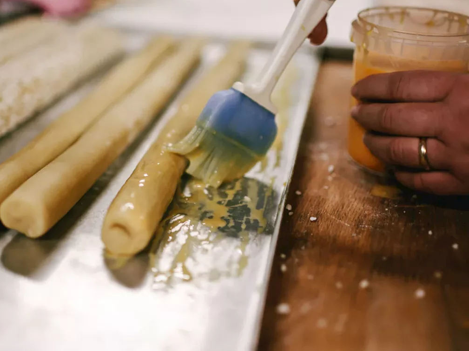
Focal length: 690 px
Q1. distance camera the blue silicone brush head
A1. 0.432 meters

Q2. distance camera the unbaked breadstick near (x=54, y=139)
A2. 0.462 meters

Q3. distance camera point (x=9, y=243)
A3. 0.395 meters

